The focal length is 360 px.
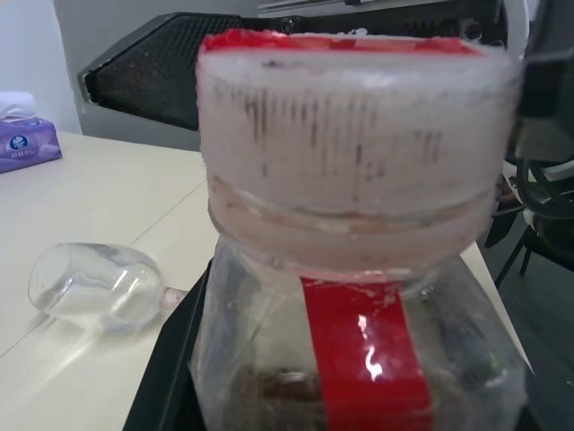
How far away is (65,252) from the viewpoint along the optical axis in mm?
251

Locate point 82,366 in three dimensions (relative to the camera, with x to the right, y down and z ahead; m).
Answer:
(-0.139, 0.102, 0.236)

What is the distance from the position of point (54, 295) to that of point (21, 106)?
450mm

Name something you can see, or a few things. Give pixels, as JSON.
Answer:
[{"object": "wine glass", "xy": [97, 285]}]

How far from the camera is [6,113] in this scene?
525mm

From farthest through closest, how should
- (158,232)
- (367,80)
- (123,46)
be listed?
(158,232) → (123,46) → (367,80)

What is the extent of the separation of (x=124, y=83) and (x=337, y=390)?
0.080 m

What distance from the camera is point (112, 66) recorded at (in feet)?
0.263

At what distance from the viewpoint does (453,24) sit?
9.3 cm

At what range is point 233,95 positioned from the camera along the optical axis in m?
0.063

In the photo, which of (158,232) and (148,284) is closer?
(148,284)

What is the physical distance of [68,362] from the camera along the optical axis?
0.239m

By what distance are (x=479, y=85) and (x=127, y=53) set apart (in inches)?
2.96

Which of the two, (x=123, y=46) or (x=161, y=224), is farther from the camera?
(x=161, y=224)

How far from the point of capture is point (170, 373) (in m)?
0.060

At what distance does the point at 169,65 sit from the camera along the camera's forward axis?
0.086 meters

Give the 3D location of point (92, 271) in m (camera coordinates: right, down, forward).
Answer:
(-0.137, 0.039, 0.246)
